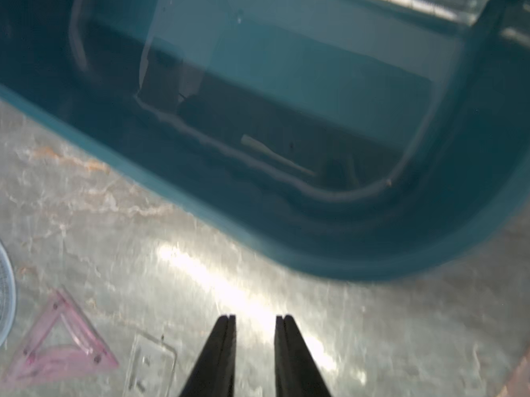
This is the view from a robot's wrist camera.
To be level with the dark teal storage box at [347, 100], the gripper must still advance 0.079 metres.
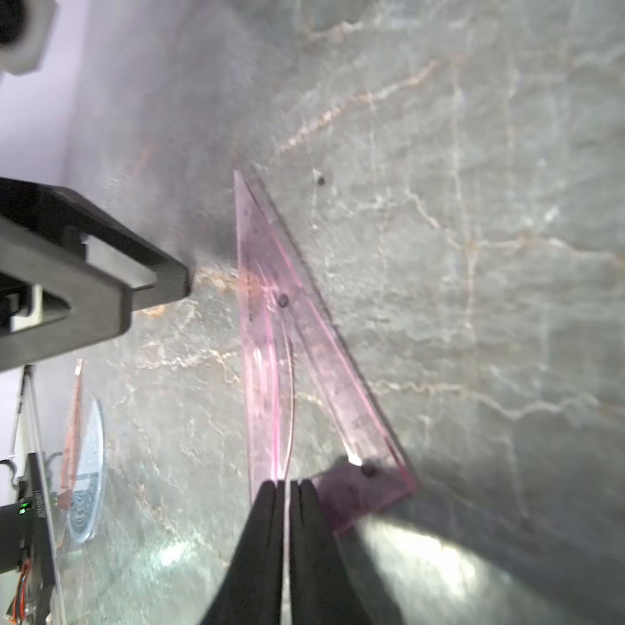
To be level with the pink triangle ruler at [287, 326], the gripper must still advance 0.039 metres.
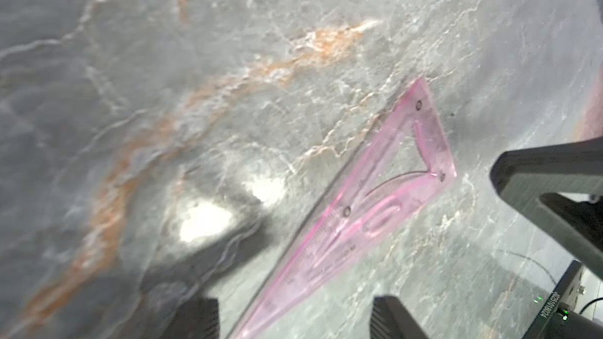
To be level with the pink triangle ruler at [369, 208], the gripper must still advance 0.045 metres.
